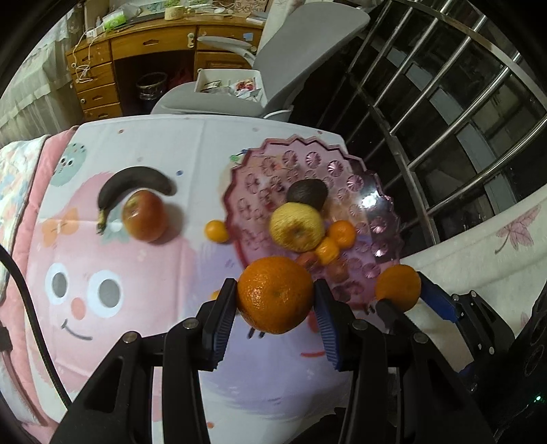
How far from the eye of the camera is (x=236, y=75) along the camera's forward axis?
2.194 feet

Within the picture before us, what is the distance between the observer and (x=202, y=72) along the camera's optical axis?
0.617m

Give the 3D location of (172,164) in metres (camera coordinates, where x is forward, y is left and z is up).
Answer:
(0.319, 0.172, 0.116)

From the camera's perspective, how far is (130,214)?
0.725ft

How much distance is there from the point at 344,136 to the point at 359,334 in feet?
2.331

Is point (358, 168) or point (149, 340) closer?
point (149, 340)

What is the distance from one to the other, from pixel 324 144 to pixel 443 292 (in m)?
0.285

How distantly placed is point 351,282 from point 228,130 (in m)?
0.350

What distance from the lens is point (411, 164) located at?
0.380m

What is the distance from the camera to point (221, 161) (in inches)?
13.57

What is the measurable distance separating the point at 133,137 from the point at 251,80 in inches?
22.46

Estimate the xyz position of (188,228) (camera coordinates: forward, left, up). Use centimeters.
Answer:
(28.7, 12.1, 0.5)

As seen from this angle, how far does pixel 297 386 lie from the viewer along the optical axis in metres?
0.238

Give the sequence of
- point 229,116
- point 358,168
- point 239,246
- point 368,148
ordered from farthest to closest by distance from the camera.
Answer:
point 368,148 > point 229,116 > point 358,168 > point 239,246

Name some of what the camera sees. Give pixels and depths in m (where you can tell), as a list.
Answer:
- blackened banana (137, 178): 0.269 m
- red apple (145, 216): 0.226 m
- big orange (275, 294): 0.102 m
- pink glass fruit bowl (345, 164)

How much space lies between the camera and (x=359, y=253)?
314 mm

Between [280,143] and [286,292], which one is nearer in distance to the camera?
[286,292]

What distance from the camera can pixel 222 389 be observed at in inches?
8.46
